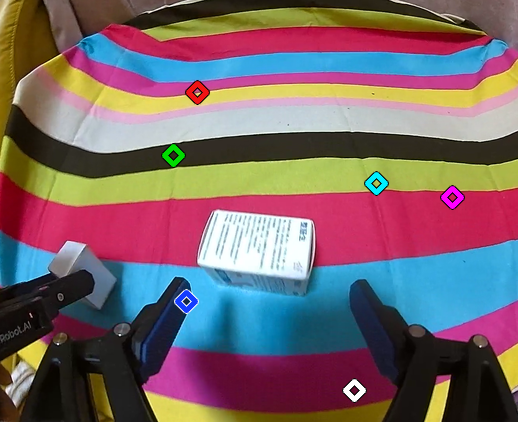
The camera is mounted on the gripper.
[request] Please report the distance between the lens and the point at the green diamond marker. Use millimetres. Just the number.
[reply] 258
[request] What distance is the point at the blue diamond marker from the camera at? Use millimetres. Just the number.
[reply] 108
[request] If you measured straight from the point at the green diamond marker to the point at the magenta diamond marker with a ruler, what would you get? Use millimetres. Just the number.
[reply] 303
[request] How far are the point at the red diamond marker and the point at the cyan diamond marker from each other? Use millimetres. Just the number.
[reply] 295
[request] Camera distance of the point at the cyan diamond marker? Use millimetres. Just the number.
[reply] 205
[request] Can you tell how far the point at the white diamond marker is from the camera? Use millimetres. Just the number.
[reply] 117
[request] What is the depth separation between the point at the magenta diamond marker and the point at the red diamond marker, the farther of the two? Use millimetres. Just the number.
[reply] 155
